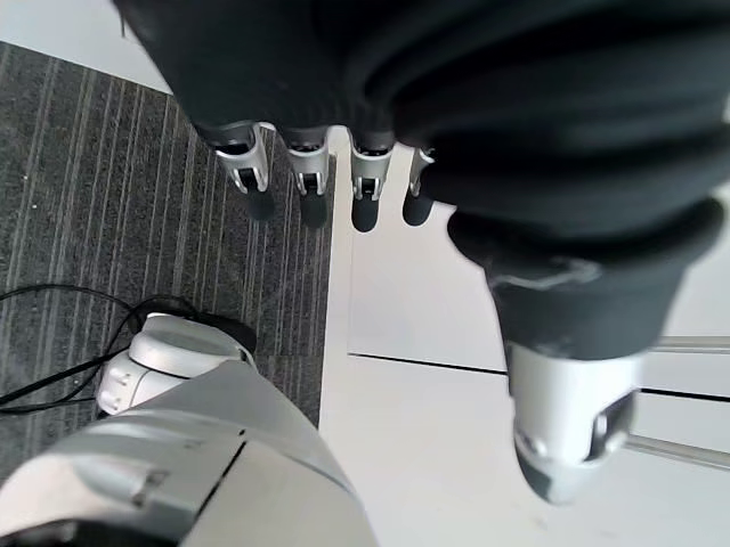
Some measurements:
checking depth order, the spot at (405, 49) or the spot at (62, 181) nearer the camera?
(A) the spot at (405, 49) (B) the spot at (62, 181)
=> (A) the spot at (405, 49)
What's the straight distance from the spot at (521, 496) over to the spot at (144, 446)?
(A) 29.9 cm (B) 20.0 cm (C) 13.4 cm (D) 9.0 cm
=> (A) 29.9 cm
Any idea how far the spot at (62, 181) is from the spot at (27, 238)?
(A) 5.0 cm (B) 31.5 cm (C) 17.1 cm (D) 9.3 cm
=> (D) 9.3 cm
